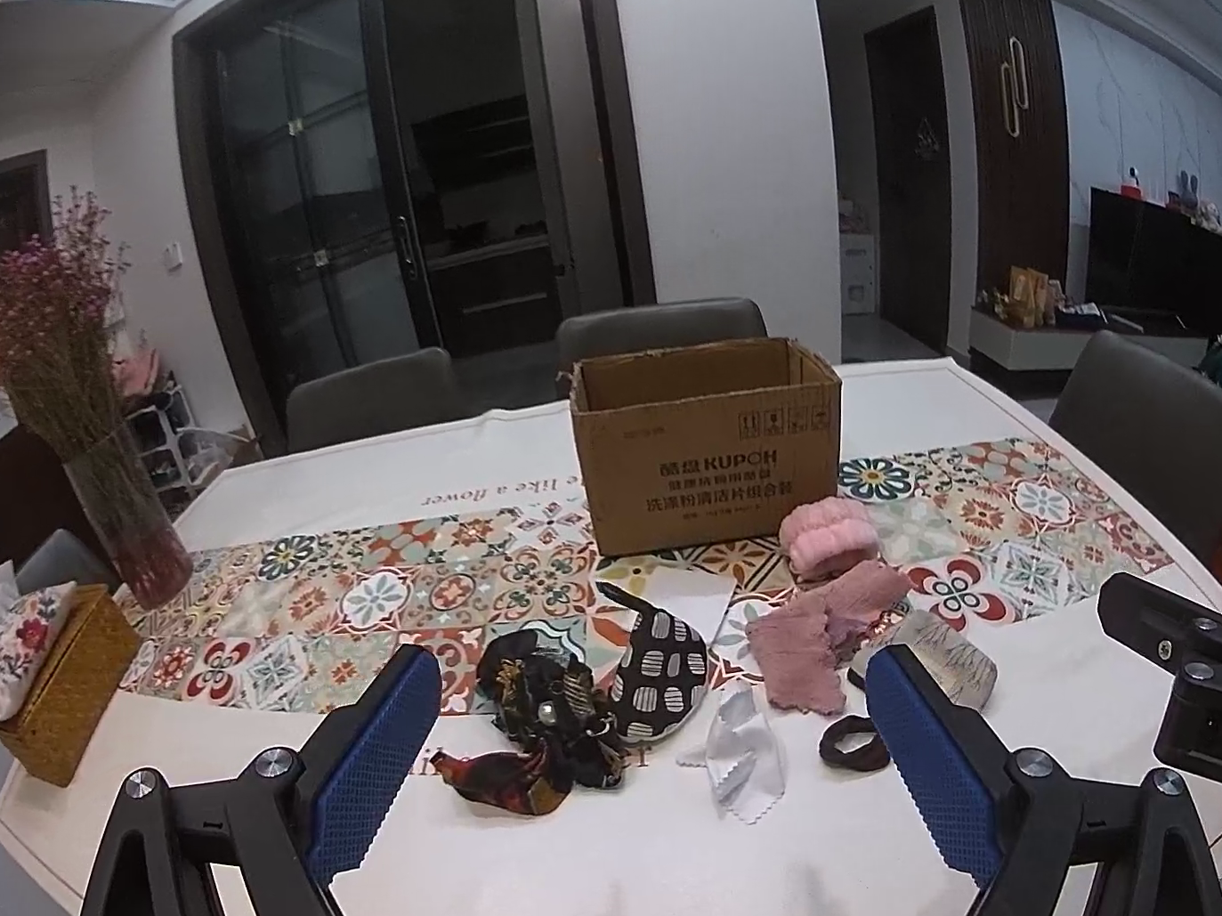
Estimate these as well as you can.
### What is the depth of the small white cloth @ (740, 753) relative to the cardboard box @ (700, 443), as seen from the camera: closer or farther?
closer

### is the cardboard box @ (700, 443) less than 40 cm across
yes

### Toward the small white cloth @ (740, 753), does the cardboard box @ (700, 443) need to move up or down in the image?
down

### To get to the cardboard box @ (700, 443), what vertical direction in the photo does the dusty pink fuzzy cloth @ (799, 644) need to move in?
up

